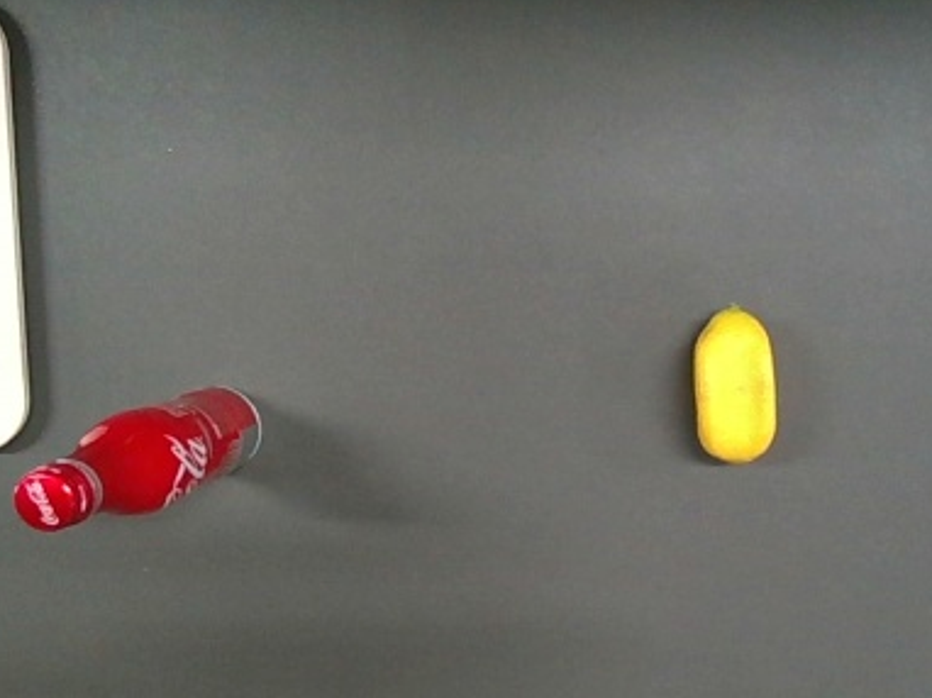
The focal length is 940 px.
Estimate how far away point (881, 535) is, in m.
0.580
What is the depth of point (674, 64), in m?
0.537
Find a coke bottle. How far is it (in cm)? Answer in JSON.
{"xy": [150, 457], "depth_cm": 44.8}
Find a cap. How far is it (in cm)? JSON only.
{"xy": [57, 494], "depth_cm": 39.5}
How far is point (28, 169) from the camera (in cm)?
54.9
